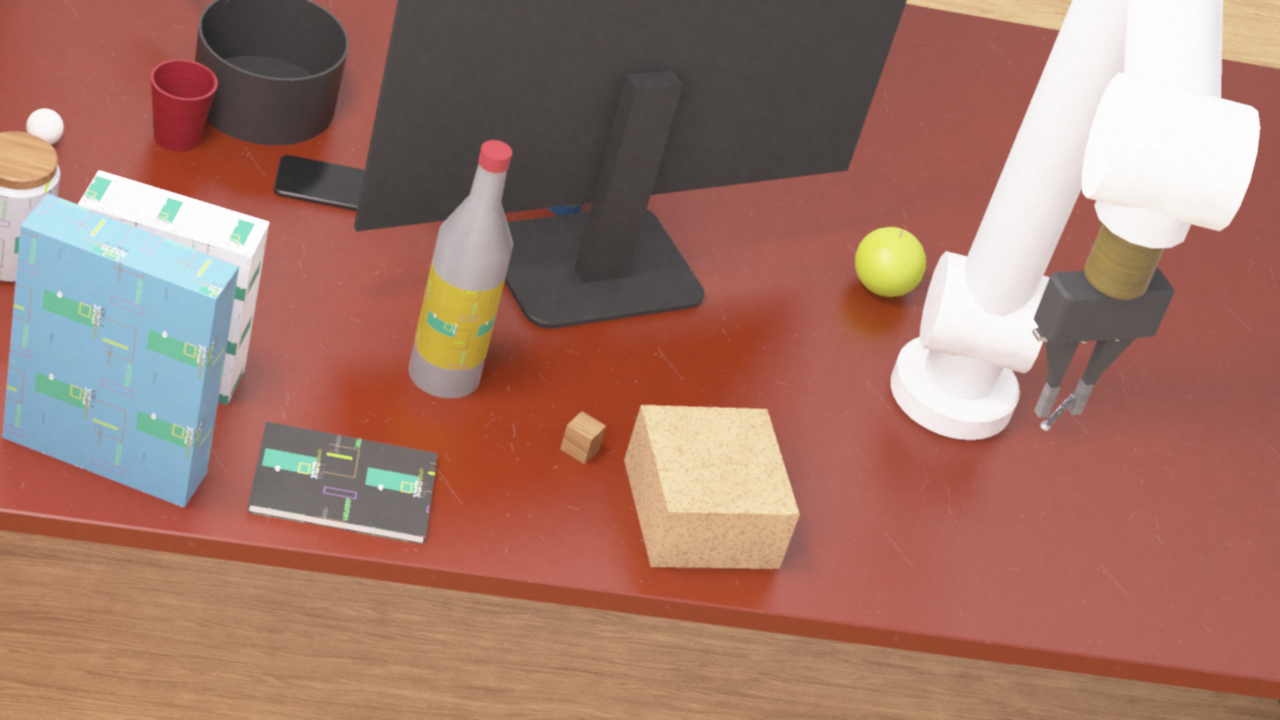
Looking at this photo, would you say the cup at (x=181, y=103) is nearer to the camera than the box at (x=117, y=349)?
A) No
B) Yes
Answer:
A)
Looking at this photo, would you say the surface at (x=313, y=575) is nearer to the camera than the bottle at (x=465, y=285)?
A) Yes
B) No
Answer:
B)
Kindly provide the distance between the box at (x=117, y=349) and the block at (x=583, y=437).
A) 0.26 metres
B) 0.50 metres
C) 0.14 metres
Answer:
B)
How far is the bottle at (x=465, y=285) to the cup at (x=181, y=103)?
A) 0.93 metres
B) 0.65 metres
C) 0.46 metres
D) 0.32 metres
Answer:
C)
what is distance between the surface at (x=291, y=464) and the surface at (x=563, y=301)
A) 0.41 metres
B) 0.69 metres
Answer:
A)
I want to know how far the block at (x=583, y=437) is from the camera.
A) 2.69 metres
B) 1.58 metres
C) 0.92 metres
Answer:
A)
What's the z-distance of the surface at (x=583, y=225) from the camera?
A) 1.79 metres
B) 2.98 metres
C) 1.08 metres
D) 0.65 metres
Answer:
B)
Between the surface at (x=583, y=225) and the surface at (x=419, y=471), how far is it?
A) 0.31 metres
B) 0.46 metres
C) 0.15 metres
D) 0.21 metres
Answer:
B)
